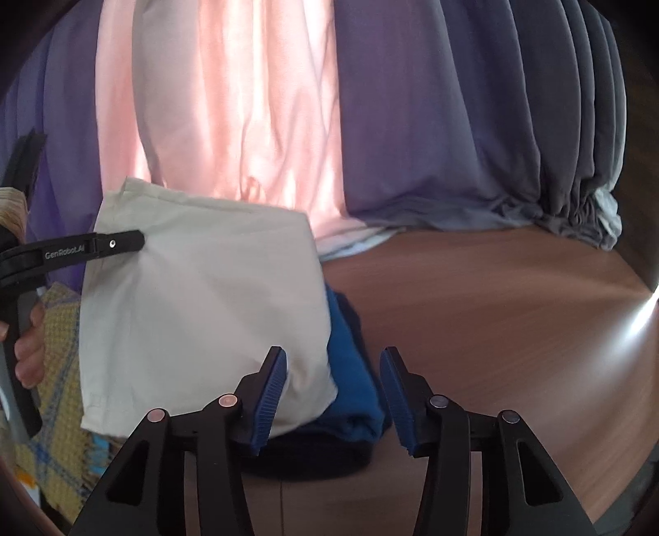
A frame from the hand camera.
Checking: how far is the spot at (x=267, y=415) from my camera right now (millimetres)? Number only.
79
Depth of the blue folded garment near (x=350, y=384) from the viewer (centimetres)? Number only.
14.6
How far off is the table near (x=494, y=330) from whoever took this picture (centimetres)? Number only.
30.7
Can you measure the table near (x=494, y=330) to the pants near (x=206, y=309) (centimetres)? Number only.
35.6
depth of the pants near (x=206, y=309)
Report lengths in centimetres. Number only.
14.8
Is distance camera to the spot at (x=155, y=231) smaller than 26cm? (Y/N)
Y.
